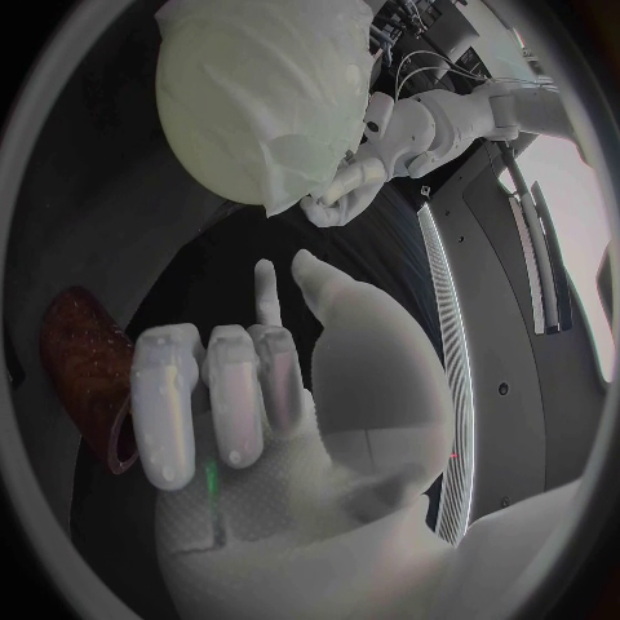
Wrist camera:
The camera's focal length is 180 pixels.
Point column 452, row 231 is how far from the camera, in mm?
The depth is 1483 millimetres.
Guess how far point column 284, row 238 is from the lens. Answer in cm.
Around 72.9 centimetres.
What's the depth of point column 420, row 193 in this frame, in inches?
I'd say 78.5 inches.
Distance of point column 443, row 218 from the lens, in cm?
Looks like 165.4 centimetres.
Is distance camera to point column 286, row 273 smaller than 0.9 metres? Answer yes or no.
yes
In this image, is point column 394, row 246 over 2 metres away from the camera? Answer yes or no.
no
